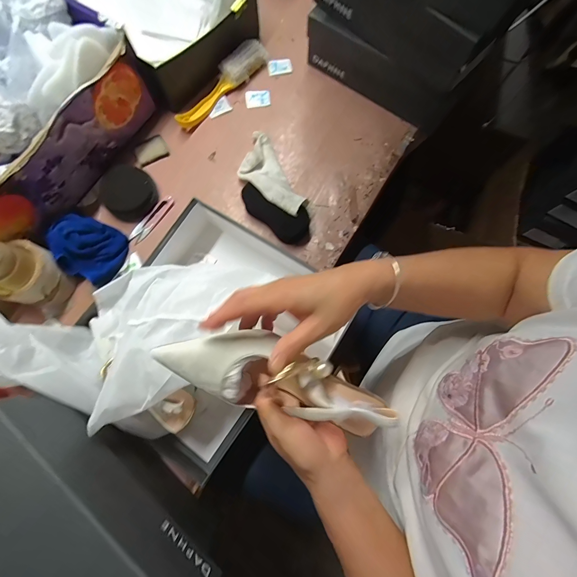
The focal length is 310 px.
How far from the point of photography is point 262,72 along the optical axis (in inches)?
24.91

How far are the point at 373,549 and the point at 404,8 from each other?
2.171ft

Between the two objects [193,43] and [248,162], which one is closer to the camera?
[248,162]

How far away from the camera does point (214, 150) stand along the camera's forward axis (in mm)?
589

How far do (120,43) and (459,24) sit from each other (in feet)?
1.58

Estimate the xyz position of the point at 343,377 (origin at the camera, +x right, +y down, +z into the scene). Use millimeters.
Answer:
(63, 103, 360)

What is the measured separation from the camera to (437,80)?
50.3 cm

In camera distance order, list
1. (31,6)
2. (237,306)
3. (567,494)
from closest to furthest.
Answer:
1. (567,494)
2. (237,306)
3. (31,6)

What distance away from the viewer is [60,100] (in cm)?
43.9

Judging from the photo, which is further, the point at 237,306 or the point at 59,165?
the point at 59,165

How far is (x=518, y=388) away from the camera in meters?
0.24

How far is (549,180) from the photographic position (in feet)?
2.73

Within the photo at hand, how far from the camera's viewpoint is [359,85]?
595mm

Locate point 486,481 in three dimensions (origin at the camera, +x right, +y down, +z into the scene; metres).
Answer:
(0.148, 0.144, 0.233)

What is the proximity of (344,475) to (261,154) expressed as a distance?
50.9 centimetres

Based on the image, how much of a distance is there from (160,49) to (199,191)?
1.070ft

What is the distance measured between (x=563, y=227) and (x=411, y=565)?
89.0 centimetres

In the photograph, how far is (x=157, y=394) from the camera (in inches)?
14.87

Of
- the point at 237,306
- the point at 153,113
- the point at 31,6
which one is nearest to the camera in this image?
the point at 237,306

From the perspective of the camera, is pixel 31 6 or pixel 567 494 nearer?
pixel 567 494

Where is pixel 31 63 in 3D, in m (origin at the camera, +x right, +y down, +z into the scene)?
(-0.348, -0.305, 0.422)

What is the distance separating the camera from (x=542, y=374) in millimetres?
226

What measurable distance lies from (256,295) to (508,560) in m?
0.25
